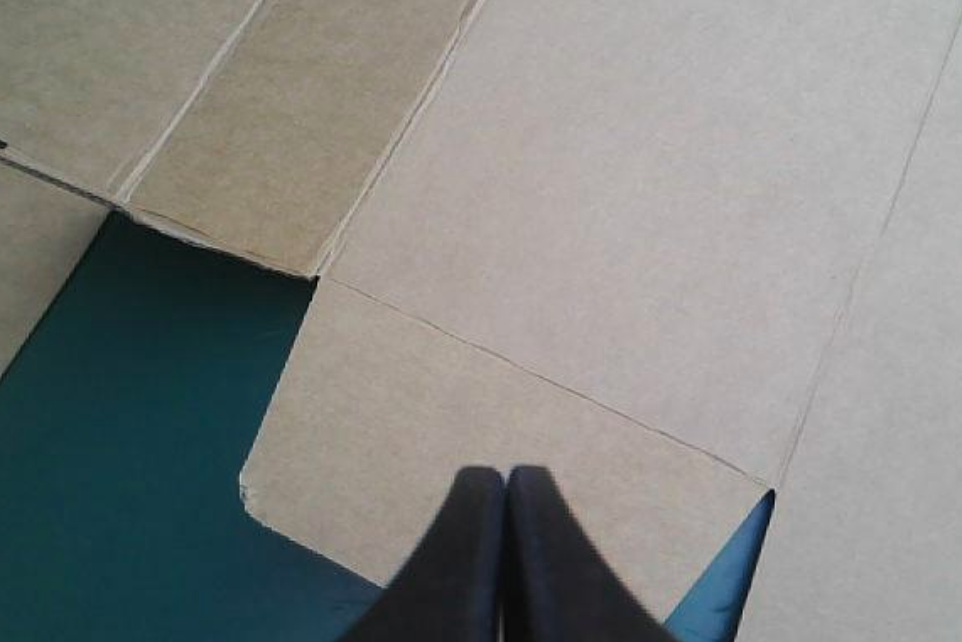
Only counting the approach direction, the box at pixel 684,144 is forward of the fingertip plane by 23.1 centimeters.
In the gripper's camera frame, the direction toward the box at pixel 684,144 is up.
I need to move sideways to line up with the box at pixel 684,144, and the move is 7.4 centimeters right.
